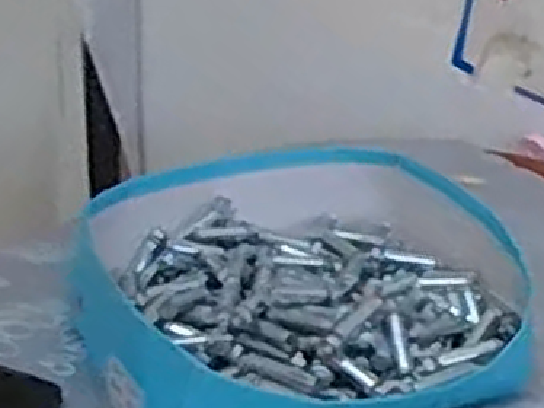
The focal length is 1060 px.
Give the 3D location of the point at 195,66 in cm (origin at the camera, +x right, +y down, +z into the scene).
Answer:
(-10.5, -18.7, 145.9)

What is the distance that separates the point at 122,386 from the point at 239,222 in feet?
0.65

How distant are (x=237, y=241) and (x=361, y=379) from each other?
19.5cm

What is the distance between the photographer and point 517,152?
1078mm

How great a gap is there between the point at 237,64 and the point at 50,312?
2.383 feet

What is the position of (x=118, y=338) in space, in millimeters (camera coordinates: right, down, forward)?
(-97, 85, 665)

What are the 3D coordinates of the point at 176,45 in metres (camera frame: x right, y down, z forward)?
(-0.130, -0.214, 1.458)

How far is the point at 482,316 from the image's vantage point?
2.301 feet

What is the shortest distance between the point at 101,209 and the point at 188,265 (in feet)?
0.24

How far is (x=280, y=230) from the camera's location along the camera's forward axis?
81.6 centimetres

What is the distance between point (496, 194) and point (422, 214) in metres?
0.16

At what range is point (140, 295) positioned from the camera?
0.70 m

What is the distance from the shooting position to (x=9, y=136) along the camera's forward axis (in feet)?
4.73

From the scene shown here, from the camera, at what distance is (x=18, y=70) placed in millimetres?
1423

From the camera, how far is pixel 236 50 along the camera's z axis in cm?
143.3

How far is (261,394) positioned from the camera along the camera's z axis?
0.62 meters

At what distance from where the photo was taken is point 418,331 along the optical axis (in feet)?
2.21
